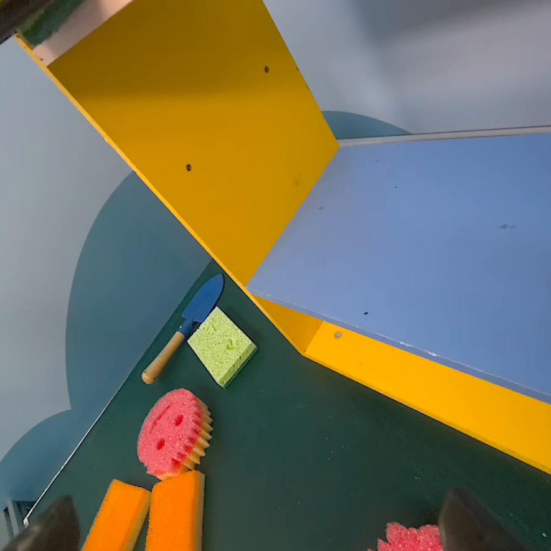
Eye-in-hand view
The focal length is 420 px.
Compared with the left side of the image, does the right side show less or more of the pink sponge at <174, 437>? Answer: less
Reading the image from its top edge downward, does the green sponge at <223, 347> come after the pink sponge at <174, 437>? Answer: no
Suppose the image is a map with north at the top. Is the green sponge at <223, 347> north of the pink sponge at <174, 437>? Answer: yes
